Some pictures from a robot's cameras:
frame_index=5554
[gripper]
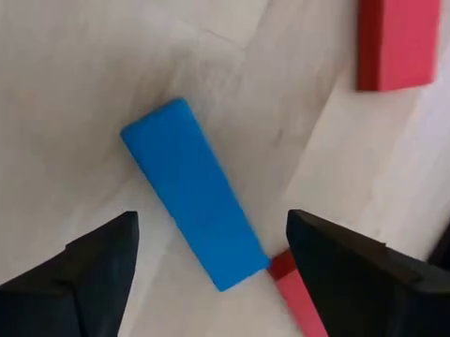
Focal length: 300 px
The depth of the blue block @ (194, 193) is 0.128 metres.
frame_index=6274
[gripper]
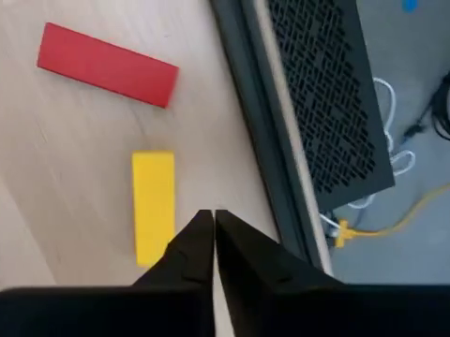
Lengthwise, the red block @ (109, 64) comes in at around 0.077 metres.
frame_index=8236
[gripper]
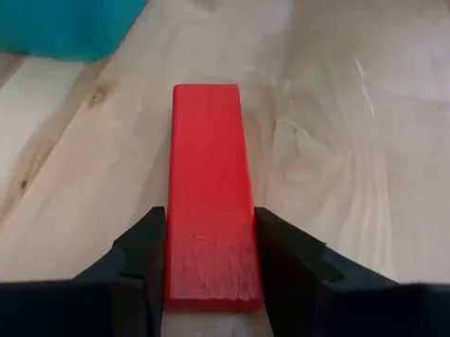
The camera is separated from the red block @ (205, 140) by 0.109 metres.
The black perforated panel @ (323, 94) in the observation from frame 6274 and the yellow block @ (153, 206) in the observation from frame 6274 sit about 0.396 metres from each other.
